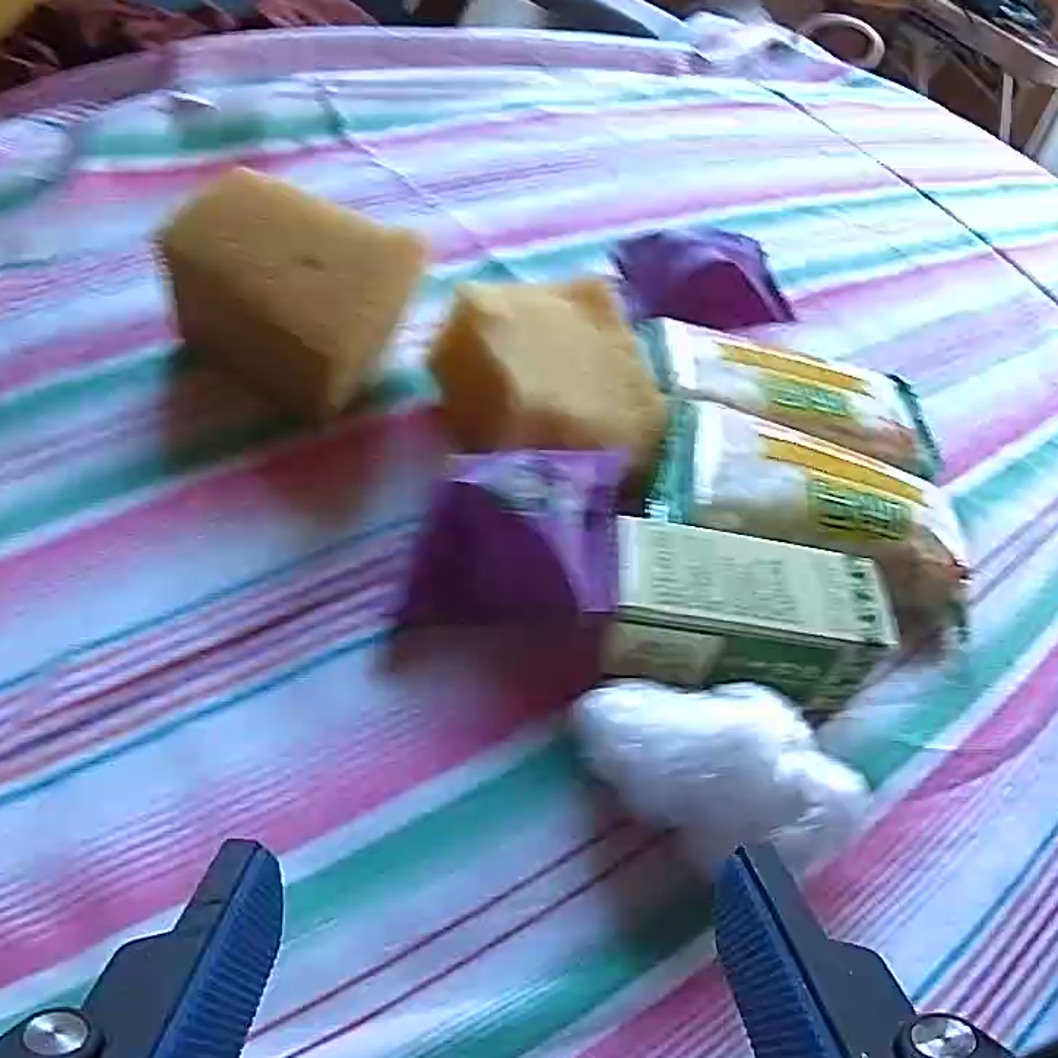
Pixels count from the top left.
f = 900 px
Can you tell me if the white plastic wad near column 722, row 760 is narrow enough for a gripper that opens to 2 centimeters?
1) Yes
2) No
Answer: 2) No
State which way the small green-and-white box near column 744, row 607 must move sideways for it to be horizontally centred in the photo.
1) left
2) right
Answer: 1) left
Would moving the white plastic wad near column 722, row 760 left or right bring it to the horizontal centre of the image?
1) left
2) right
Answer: 1) left
